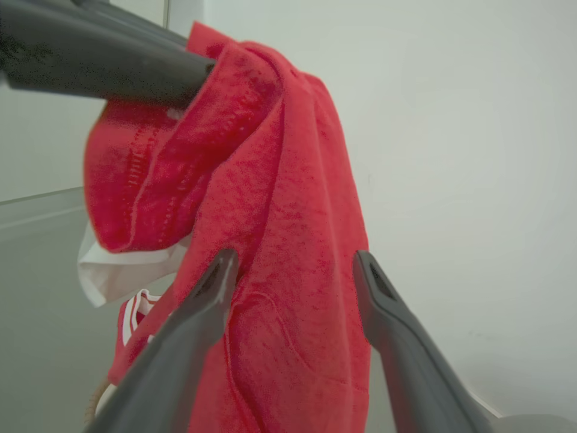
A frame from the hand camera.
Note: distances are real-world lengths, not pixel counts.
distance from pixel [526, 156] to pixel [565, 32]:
15 cm
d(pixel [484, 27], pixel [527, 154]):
19 cm
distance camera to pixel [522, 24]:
38 cm
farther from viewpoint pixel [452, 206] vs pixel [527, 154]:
pixel [452, 206]
